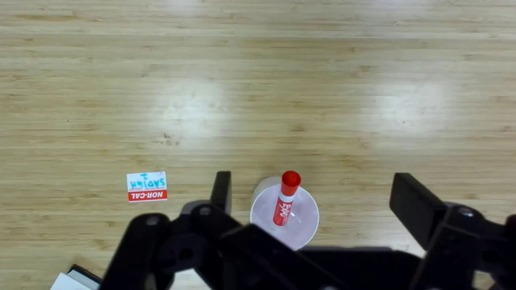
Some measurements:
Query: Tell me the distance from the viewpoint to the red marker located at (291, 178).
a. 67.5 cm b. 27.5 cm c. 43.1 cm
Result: b
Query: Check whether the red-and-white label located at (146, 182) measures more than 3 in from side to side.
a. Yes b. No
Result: b
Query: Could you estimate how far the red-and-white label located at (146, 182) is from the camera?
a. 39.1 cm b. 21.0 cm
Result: a
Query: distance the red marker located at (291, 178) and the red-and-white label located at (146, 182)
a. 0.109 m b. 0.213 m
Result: b
